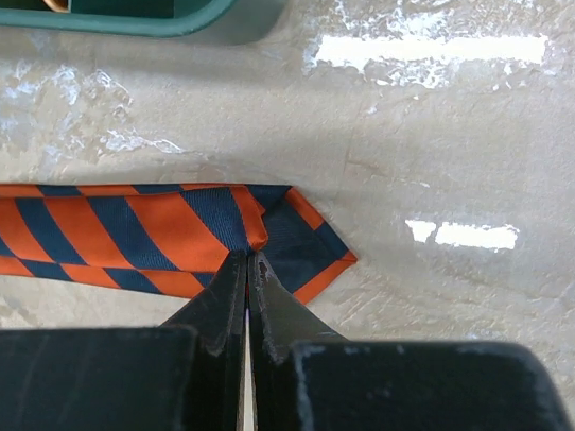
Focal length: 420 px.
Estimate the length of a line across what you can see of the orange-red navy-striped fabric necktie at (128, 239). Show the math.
Real size ~ 6.1 cm
Opposite edges: (127, 288), (131, 184)
Size in pixels = sqrt((131 - 127)**2 + (288 - 184)**2) = 104 px
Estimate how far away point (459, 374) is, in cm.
3.2
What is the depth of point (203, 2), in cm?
19.7
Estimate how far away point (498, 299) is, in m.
0.195
